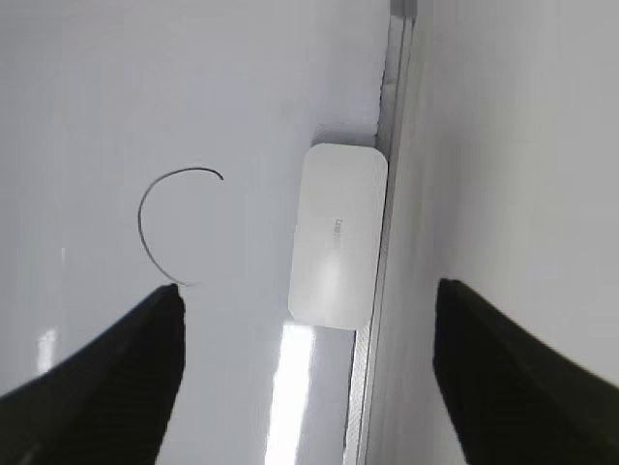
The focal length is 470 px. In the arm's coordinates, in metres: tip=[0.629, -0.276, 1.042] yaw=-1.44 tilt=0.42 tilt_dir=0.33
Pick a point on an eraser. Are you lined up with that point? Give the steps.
Eraser: at (336, 233)
Going straight down, the gripper lands at: (329, 242)
Gap right in the image ≈ 0.005 m
Gap up in the image ≈ 0.007 m
Image right, in the arm's axes = (cos(yaw), sin(yaw)) = (cos(-1.44), sin(-1.44)) = (0.130, -0.991)
Image up, in the arm's axes = (-sin(yaw), cos(yaw)) = (0.991, 0.130)
Move = gap right × image right + gap up × image up = 0.005 × (0.130, -0.991) + 0.007 × (0.991, 0.130) = (0.008, -0.004) m
New position = tip + move = (0.629, -0.276) + (0.008, -0.004) = (0.637, -0.280) m
Length of the move = √(0.008² + (-0.004)²) = 0.009 m
Lined up (within 0.02 m)? 0.009 < 0.02, so yes
